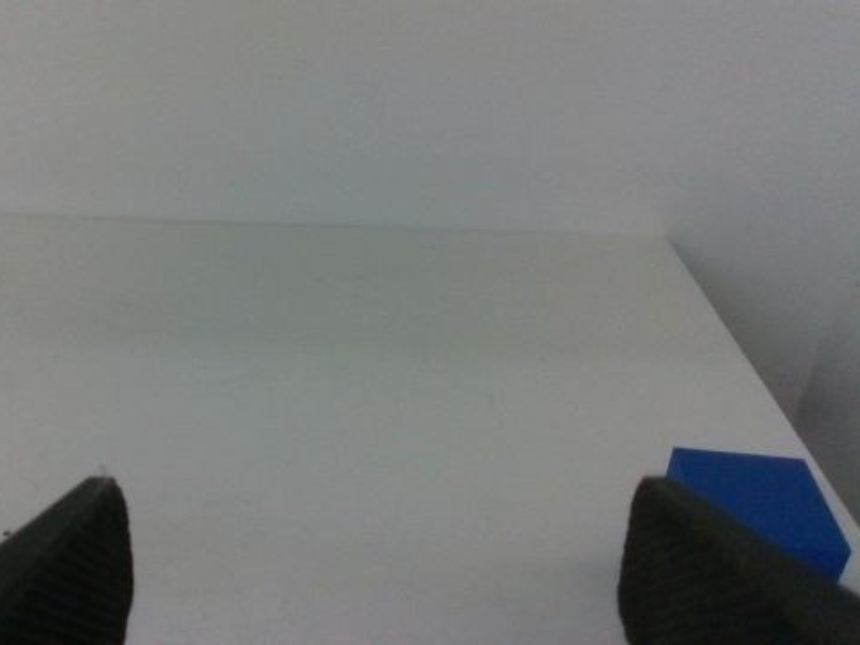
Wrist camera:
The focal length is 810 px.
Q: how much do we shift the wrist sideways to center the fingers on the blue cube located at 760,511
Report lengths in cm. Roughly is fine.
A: Roughly 14 centimetres right.
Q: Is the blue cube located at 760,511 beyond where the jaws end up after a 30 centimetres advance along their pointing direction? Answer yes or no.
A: No
